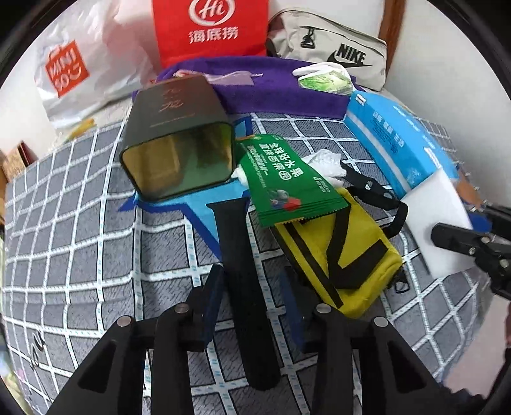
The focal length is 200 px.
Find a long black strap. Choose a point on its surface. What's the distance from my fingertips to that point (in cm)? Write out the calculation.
Where the fingertips would meet: pixel (251, 273), depth ≈ 13.1 cm
Long black strap: pixel (239, 255), depth ≈ 12.6 cm
Ahead = object depth - fingertip depth = 12.6 - 13.1 = -0.5 cm
Right of the fingertips ≈ -0.8 cm
Down from the fingertips ≈ -1.3 cm
Distance = √(ahead² + right² + down²) = √((-0.5)² + (-0.8)² + (-1.3)²) = 1.6 cm
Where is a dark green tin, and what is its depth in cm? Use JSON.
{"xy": [179, 140], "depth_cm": 11.1}
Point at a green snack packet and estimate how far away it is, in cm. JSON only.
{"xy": [287, 185], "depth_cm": 12.2}
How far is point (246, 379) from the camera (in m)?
0.088
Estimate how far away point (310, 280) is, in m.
0.105
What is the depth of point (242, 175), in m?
0.146
